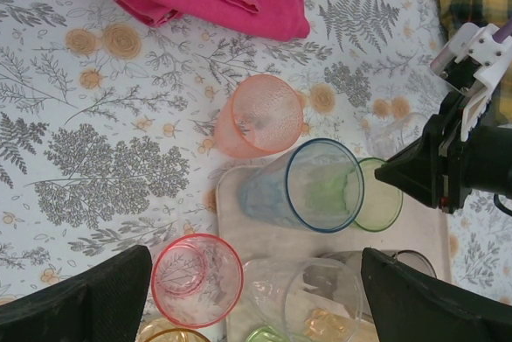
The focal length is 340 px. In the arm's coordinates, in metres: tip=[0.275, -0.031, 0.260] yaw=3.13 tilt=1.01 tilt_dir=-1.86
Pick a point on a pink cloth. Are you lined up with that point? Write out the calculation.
Pink cloth: at (275, 19)
Going straight down, the gripper lands at: (167, 244)
Offset right in the picture ~ 0.118 m
Offset up in the picture ~ 0.273 m
Picture right, in the arm's axes = (cos(yaw), sin(yaw)) = (cos(3.13), sin(3.13)) = (-1.000, 0.012)
Picture up, in the arm's axes = (-sin(yaw), cos(yaw)) = (-0.012, -1.000)
Move = offset right * picture right + offset up * picture up = 0.118 * (-1.000, 0.012) + 0.273 * (-0.012, -1.000) = (-0.121, -0.272) m
New position = tip + move = (0.275, -0.031) + (-0.121, -0.272) = (0.154, -0.303) m
Distance to move = sqrt((-0.121)**2 + (-0.272)**2) = 0.298 m
Lined up (within 0.02 m)? 0.298 >= 0.02, so no
